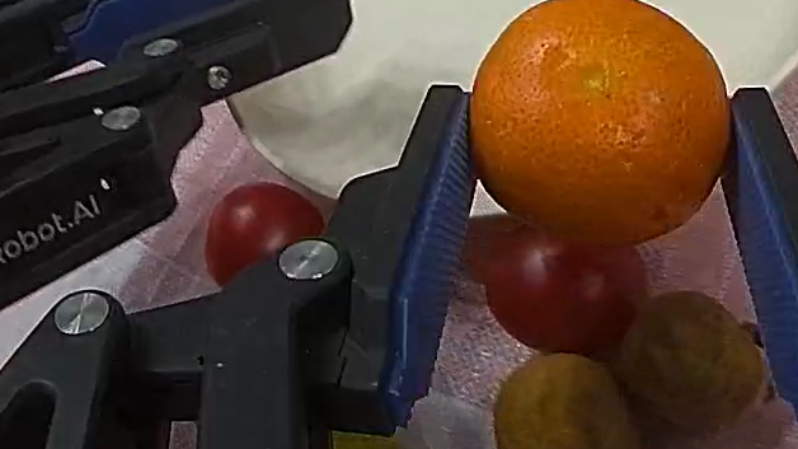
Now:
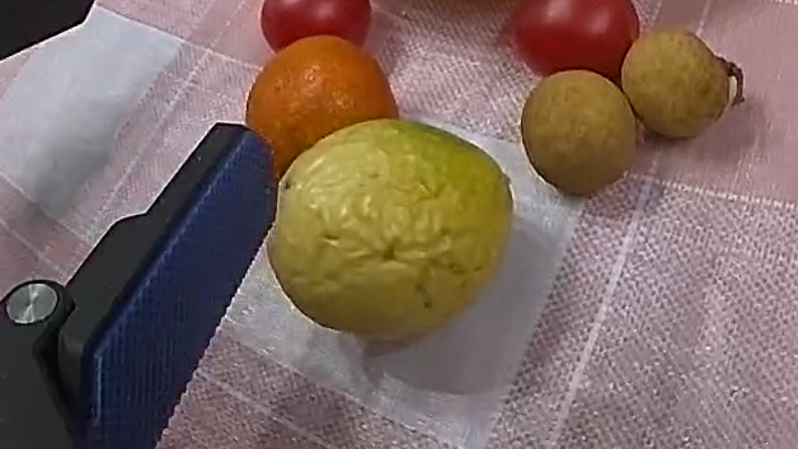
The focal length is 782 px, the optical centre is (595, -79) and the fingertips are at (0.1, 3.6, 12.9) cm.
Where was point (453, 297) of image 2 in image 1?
out of view
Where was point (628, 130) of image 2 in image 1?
[627, 432]
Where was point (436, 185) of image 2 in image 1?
out of view
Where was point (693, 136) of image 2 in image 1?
[718, 424]
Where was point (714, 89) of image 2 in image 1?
[739, 377]
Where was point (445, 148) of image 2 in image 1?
out of view
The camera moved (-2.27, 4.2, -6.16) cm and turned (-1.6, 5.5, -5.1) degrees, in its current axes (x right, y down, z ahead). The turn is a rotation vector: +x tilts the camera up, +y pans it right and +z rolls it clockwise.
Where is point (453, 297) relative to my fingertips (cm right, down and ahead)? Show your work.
In image 1: out of view, so can't triangulate
Estimated depth ≈ 15.0 cm
Right of the camera ≈ -3.0 cm
Down from the camera ≈ 8.0 cm
Offset = (right, down, depth) − fingertips = (-3.0, 8.0, 15.0) − (0.1, 3.6, 12.9) = (-3.1, 4.4, 2.1) cm
Would closing now pinch that exact spot? no
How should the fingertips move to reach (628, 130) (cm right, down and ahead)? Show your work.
In image 1: (627, 432)
Lens distortion: too large to triangulate
Estimated depth ≈ 18.7 cm
Right of the camera = (x − centre x) × depth ÷ focal length = (628 − 595) × 18.7 ÷ 782 = 0.8 cm
Down from the camera = (y − centre y) × depth ÷ focal length = (130 − (-79)) × 18.7 ÷ 782 = 5.0 cm
Offset = (right, down, depth) − fingertips = (0.8, 5.0, 18.7) − (0.1, 3.6, 12.9) = (0.7, 1.4, 5.8) cm
Would closing now pinch that exact spot? no
